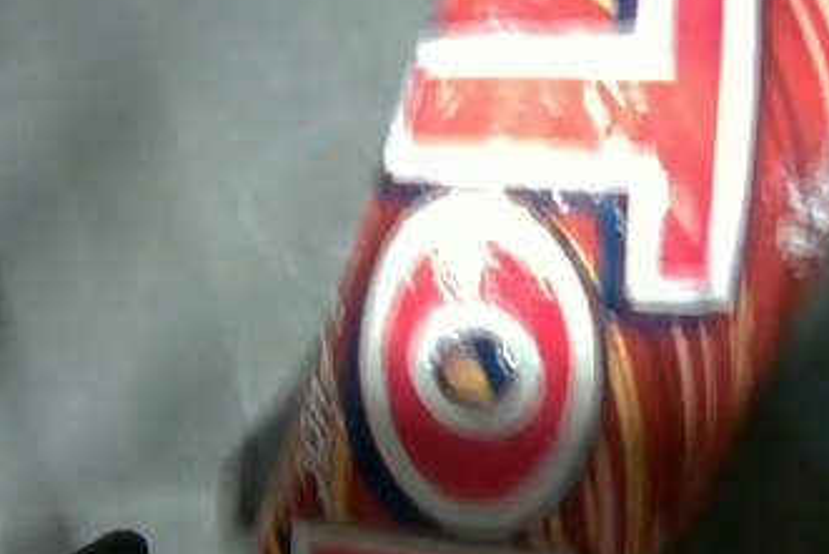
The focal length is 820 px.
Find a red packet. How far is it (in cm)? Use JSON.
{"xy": [549, 342], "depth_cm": 7.5}
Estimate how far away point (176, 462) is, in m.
0.106
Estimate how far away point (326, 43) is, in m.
0.091
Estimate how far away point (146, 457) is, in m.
0.107
